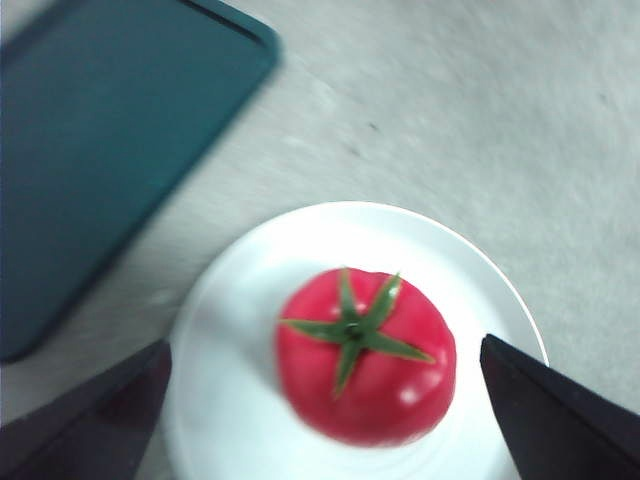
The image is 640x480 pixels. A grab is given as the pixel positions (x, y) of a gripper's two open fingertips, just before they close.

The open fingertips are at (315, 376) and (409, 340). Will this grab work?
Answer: No

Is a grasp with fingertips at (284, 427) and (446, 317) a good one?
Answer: Yes

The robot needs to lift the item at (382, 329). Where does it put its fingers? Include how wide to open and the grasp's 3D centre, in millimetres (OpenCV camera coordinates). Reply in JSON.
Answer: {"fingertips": [[290, 290], [440, 434]], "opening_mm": 90, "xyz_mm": [15, 53, 203]}

